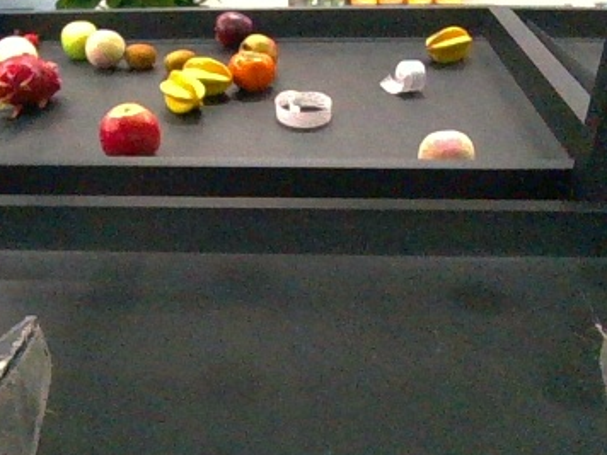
1. Which is nearer to us in this shot, point (306, 120) or point (415, 50)? Tell me briefly.
The closer one is point (306, 120).
2. What depth would a depth sensor at the camera report for point (283, 292)? Tell me briefly.
About 788 millimeters from the camera.
3. What is the depth value of point (225, 46)? Tell me briefly.
Roughly 1422 millimeters.
4. dist point (283, 292) to point (227, 285)? Tell me briefly.
It's about 67 millimeters.
5. Which of these two is further from the camera: point (227, 285), point (60, 438)? Tell me briefly.
Point (227, 285), by depth.
6. i need the depth for point (24, 86)
Tell me briefly.
Close to 1141 millimeters.
7. Distance, point (306, 120) to point (225, 46)? Tell me briefly.
roughly 394 millimeters
